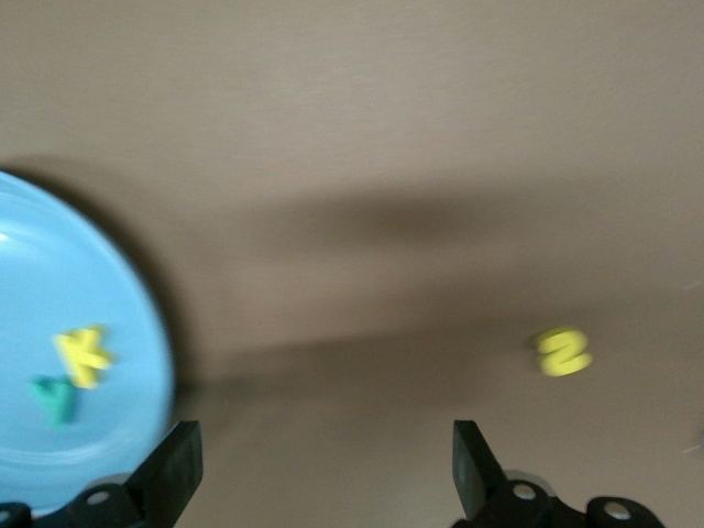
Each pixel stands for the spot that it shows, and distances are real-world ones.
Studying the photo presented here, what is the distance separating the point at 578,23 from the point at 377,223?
12.7 cm

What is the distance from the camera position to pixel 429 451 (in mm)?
250

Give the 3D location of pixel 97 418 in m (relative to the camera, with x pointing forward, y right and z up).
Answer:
(0.244, -0.149, -0.086)

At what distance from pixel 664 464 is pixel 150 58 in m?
0.35

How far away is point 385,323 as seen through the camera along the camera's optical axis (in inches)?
9.07

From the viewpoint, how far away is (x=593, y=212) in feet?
0.69

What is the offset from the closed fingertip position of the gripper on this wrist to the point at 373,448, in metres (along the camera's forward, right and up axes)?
(0.087, 0.021, -0.044)

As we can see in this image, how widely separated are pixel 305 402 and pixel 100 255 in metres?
0.13

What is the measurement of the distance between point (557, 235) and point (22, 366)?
0.986 feet

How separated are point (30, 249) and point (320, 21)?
0.619ft

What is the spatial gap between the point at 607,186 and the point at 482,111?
72mm

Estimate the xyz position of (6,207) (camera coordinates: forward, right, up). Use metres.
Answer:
(0.214, -0.177, 0.031)

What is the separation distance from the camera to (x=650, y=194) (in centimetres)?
20.7

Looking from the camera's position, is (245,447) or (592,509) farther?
(245,447)

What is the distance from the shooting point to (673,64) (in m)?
0.19

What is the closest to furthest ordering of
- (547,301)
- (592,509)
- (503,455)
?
(592,509), (547,301), (503,455)

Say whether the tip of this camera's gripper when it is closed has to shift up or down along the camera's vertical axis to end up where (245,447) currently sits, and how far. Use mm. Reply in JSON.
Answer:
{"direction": "down", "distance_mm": 45}

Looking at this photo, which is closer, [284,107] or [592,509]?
[592,509]

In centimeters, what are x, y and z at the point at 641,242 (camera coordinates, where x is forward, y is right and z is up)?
(21.3, 14.4, 1.3)

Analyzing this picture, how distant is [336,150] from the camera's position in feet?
0.68

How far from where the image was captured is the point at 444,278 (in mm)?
222

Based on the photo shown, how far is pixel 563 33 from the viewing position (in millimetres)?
190

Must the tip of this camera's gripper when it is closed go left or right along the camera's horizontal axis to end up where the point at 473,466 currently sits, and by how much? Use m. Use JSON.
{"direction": "right", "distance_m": 0.044}

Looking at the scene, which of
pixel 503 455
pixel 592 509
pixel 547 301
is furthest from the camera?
pixel 503 455

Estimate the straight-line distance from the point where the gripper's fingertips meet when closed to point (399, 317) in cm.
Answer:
8.2

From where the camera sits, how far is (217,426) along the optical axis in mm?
252
